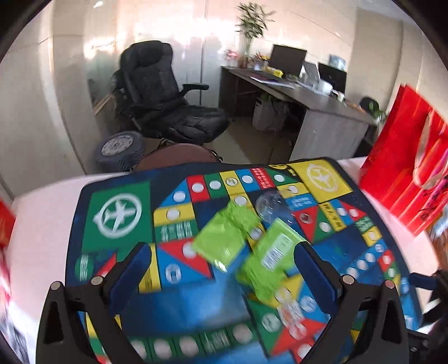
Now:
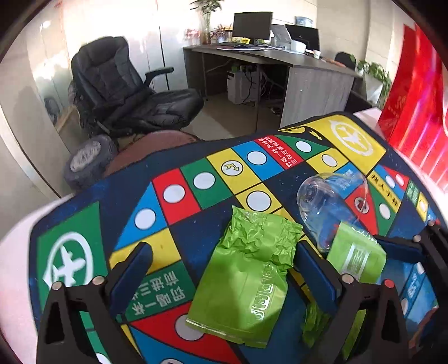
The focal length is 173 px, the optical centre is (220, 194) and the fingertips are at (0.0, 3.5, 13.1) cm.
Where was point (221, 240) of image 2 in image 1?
[218, 212]
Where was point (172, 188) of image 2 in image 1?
[197, 184]
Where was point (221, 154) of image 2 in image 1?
[227, 173]
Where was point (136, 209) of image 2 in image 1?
[174, 190]
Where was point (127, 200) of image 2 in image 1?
[170, 185]
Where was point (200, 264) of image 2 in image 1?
[204, 222]
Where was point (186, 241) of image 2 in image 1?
[200, 210]
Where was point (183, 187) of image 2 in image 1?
[203, 185]
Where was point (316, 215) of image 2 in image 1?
[270, 215]
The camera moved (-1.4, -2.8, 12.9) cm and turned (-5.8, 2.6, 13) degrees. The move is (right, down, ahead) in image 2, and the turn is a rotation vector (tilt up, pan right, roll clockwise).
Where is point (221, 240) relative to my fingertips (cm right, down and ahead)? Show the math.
Same point in image 1: (218, 212)
Lens distortion: small
With the camera's turn undone = (218, 212) rotated by (5.8, -2.6, -13) degrees = (212, 195)
Disparity in y = 195 − 240 = -45 px
Pixels from centre = 195 − 194 = 1 px
Depth = (focal length × move down − pixels from centre × move ahead) / disparity = (173 × (-2.8) − 1 × 12.9) / (-45) = (-484.4 − 12.9) / (-45) = -497.3 / (-45) = 11.1 cm
Right of the camera = (x − centre x) × depth / focal length = (221 − 220) × 11.1 / 173 = 0.1 cm
Down from the camera = (y − centre y) × depth / focal length = (240 − 194) × 11.1 / 173 = 3.0 cm
From the fingertips = (right, down, depth) − fingertips = (0.1, 3.0, 11.1) − (0.0, 3.5, 13.1) = (0.1, -0.5, -2.0) cm
Between the fingers? yes
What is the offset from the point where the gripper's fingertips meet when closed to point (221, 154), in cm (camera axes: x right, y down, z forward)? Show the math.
Same point in image 1: (227, 173)
Lens distortion: small
With the camera's turn undone = (227, 173) rotated by (5.8, -2.6, -13) degrees = (212, 155)
Disparity in x = 212 − 221 = -9 px, too small to triangulate
Depth ≈ 17.6 cm
Right of the camera = (x − centre x) × depth / focal length = (221 − 220) × 17.6 / 173 = 0.1 cm
Down from the camera = (y − centre y) × depth / focal length = (154 − 194) × 17.6 / 173 = -4.1 cm
From the fingertips = (right, down, depth) − fingertips = (0.1, -4.1, 17.6) − (0.0, 3.5, 13.1) = (0.1, -7.6, 4.5) cm
Between the fingers? no
